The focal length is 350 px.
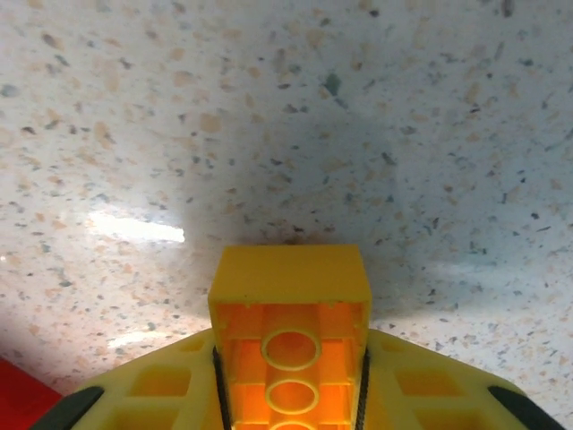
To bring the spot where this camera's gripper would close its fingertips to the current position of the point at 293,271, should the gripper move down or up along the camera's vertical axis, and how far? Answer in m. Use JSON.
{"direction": "up", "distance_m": 0.023}

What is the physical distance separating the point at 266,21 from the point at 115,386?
0.073 metres

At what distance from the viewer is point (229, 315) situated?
76mm

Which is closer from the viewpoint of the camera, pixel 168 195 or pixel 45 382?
pixel 168 195

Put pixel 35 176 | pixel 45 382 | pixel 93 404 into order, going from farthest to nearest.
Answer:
pixel 45 382, pixel 35 176, pixel 93 404

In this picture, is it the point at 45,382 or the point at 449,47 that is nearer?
the point at 449,47

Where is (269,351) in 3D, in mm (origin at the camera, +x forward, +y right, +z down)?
(76, -4, 29)

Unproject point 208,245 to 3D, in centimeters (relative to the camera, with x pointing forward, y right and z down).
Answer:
(9.0, -2.0, 0.7)

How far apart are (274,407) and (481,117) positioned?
80 millimetres

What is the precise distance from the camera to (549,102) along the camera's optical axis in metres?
0.073

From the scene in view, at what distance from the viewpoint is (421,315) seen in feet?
0.330

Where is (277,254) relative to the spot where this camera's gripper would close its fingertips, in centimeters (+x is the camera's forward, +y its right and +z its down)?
(-1.1, -0.4, -2.6)

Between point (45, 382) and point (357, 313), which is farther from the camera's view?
point (45, 382)

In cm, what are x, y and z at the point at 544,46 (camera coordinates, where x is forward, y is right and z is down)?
(6.8, 5.1, -3.4)

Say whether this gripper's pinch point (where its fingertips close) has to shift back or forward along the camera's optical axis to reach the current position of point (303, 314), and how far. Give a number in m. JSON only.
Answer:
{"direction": "back", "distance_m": 0.019}

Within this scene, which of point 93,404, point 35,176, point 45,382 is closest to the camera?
point 93,404

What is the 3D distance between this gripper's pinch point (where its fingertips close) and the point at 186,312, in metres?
0.032

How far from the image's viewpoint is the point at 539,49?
0.069 m

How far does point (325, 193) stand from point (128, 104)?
4.7 centimetres

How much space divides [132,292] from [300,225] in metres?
0.051

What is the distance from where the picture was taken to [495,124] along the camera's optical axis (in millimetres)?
75

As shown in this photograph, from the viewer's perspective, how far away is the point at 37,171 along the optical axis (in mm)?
81

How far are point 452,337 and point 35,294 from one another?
12.2 centimetres

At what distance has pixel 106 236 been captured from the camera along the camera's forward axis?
8.9 centimetres

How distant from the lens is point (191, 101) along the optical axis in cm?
7.4

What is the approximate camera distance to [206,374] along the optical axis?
0.067 metres

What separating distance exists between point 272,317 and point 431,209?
46 mm
